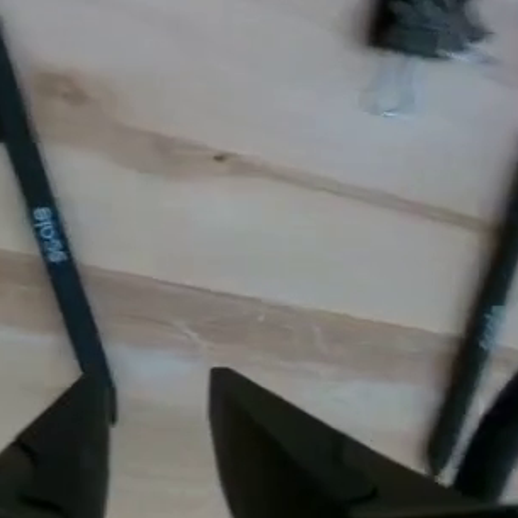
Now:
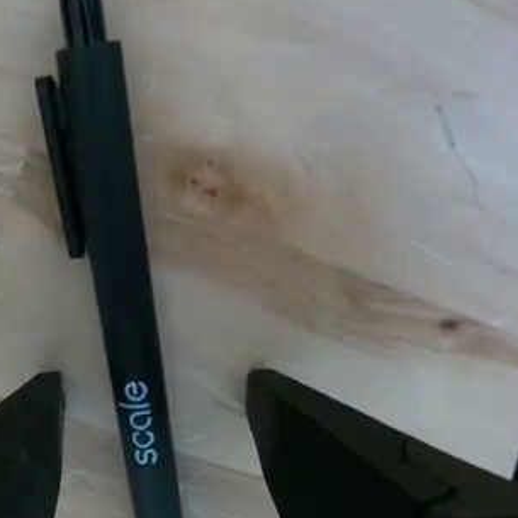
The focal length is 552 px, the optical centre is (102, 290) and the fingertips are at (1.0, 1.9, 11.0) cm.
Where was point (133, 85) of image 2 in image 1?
[10, 39]
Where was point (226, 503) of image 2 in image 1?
[115, 295]
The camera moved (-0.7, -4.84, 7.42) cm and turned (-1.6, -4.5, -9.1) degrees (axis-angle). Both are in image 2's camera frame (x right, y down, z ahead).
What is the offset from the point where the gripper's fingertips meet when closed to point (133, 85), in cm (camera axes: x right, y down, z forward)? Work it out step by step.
In image 1: (10, 39)
Lens distortion: small
With the camera's turn undone = (10, 39) rotated by (1.6, 4.5, 9.1) degrees = (95, 14)
Disparity in y = 14 - 85 = -71 px
Pixels from centre = 14 - 290 = -276 px
Depth = (focal length · move down - pixels from centre · move ahead) / disparity = (552 · (-4.84) - (-276) · 7.42) / (-71) = (-2671.68 - (-2047.92)) / (-71) = -623.76 / (-71) = 8.8 cm
Right of the camera = (x - centre x) · depth / focal length = (133 - 102) · 8.8 / 552 = 0.5 cm
Down from the camera = (y - centre y) · depth / focal length = (85 - 290) · 8.8 / 552 = -3.3 cm
From the fingertips = (right, down, depth) - fingertips = (0.5, -3.3, 8.8) - (1.0, 1.9, 11.0) = (-0.5, -5.2, -2.2) cm
Between the fingers? no
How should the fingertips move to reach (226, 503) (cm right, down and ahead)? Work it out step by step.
In image 1: (115, 295)
Lens distortion: small
With the camera's turn undone = (115, 295) rotated by (1.6, 4.5, 9.1) degrees = (159, 285)
Disparity in y = 285 - 503 = -218 px
Pixels from centre = 285 - 290 = -5 px
Depth = (focal length · move down - pixels from centre · move ahead) / disparity = (552 · (-4.84) - (-5) · 7.42) / (-218) = (-2671.68 - (-37.1)) / (-218) = -2634.58 / (-218) = 12.1 cm
Right of the camera = (x - centre x) · depth / focal length = (226 - 102) · 12.1 / 552 = 2.7 cm
Down from the camera = (y - centre y) · depth / focal length = (503 - 290) · 12.1 / 552 = 4.7 cm
From the fingertips = (right, down, depth) - fingertips = (2.7, 4.7, 12.1) - (1.0, 1.9, 11.0) = (1.7, 2.8, 1.1) cm
Between the fingers? no
